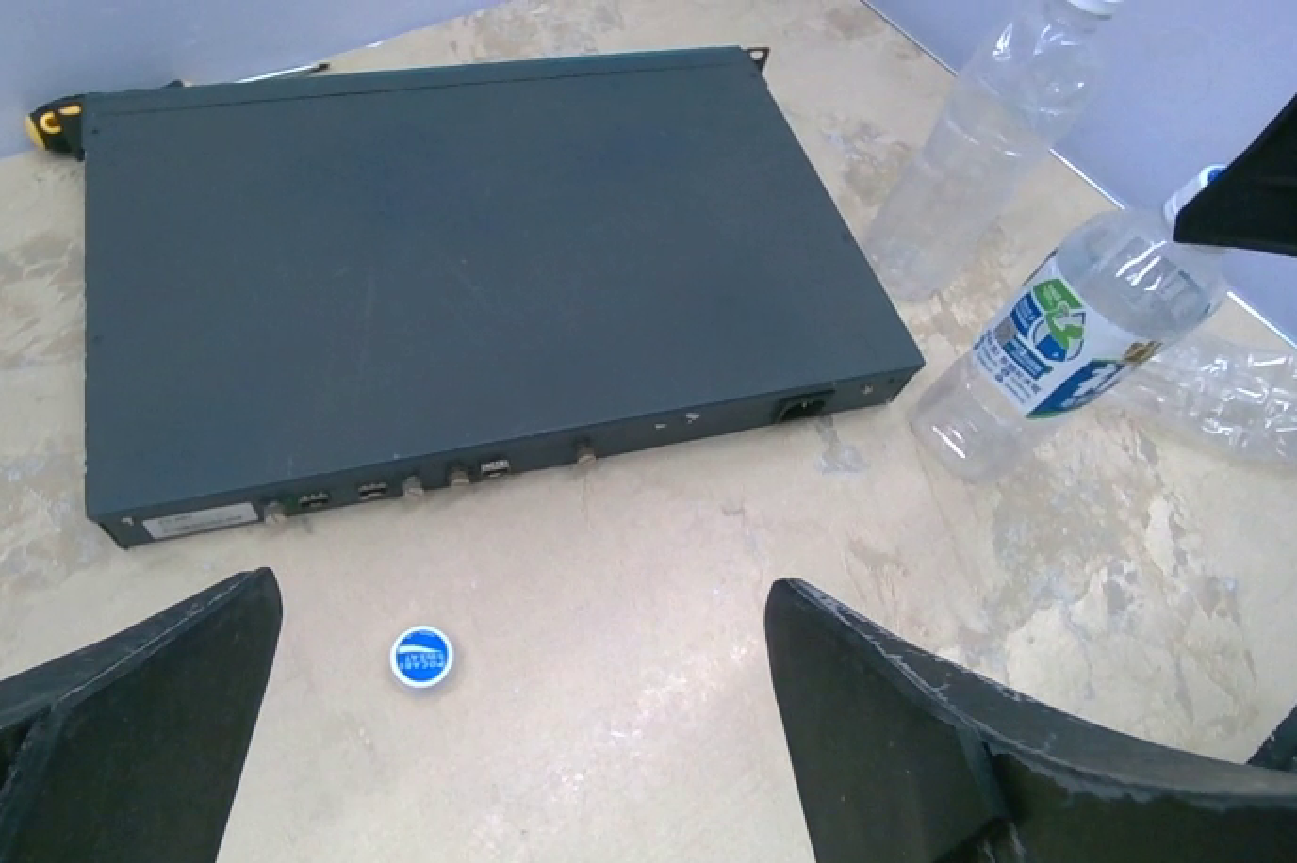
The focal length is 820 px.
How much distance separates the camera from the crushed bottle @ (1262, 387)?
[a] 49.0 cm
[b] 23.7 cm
a
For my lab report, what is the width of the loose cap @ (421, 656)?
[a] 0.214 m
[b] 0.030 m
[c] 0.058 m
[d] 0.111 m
b
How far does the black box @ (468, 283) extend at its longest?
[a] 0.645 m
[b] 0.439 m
b
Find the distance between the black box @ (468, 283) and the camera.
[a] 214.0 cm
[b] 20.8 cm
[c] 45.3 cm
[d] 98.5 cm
c
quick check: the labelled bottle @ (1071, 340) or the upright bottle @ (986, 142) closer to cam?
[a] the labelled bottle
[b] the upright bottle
a
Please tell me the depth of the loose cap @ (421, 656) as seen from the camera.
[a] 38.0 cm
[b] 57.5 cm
a
